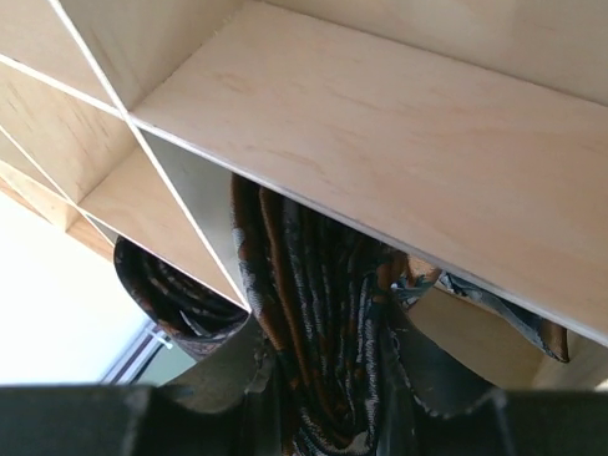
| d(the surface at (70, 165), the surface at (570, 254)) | 21.8 centimeters |
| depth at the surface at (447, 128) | 9.3 centimeters |
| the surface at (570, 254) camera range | 7.5 centimeters |
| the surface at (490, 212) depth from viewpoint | 8.2 centimeters |
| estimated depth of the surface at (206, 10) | 11.4 centimeters |
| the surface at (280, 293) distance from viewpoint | 11.9 centimeters |
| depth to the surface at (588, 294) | 7.1 centimeters |
